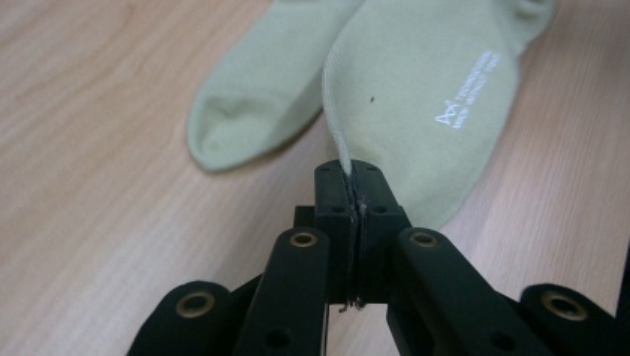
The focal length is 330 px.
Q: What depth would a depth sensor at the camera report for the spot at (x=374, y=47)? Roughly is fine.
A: 14 cm.
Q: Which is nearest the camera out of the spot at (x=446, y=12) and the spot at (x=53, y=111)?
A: That would be the spot at (x=446, y=12).
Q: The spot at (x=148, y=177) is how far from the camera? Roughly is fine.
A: I'd say 18 cm.
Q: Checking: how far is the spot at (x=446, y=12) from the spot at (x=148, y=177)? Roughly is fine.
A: It's about 18 cm.
